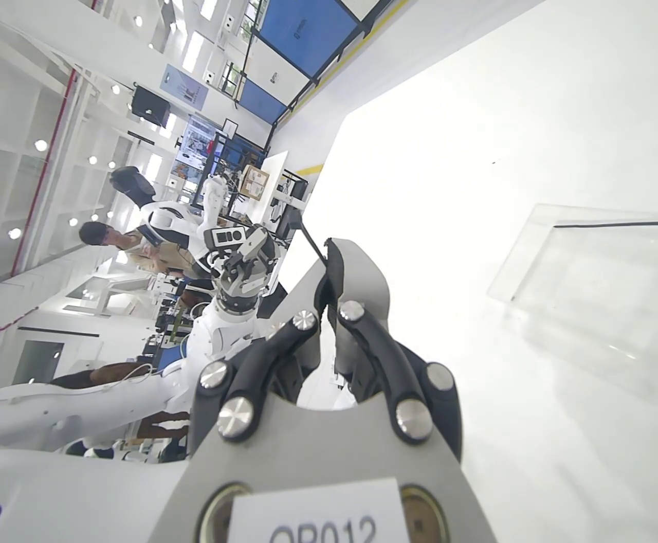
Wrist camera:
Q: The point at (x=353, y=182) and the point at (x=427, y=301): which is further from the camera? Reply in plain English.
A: It's the point at (x=353, y=182).
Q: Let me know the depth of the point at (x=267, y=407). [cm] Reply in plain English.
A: 6.1 centimetres.
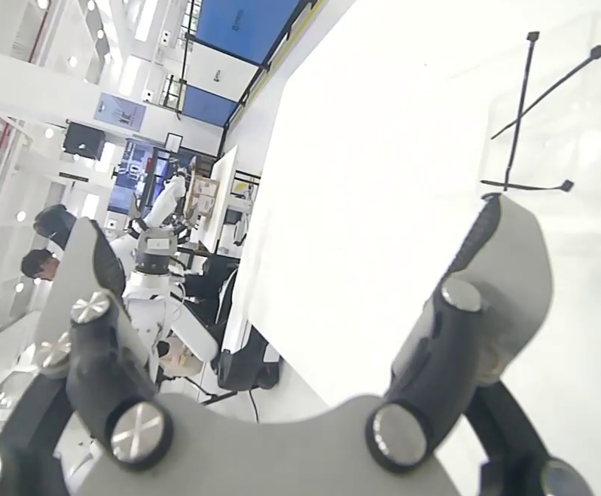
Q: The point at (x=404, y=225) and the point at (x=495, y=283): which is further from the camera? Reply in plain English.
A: It's the point at (x=404, y=225).
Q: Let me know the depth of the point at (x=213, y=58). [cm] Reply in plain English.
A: 406.9 centimetres.
